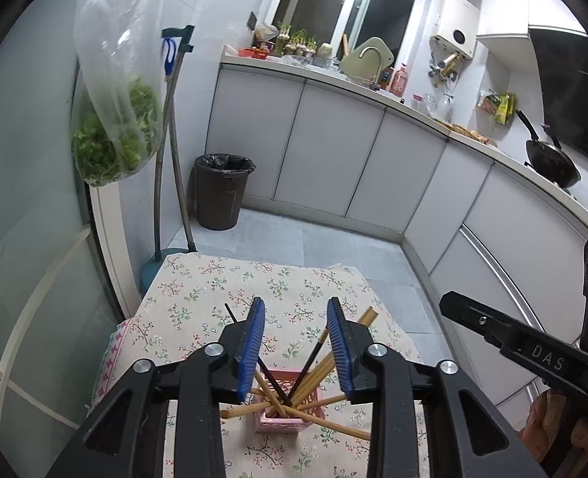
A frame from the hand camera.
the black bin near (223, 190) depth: 0.981 m
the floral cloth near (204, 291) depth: 0.460 m
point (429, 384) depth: 0.063 m
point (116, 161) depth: 0.157 m
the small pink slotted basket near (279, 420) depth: 0.217 m
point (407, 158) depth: 1.134 m
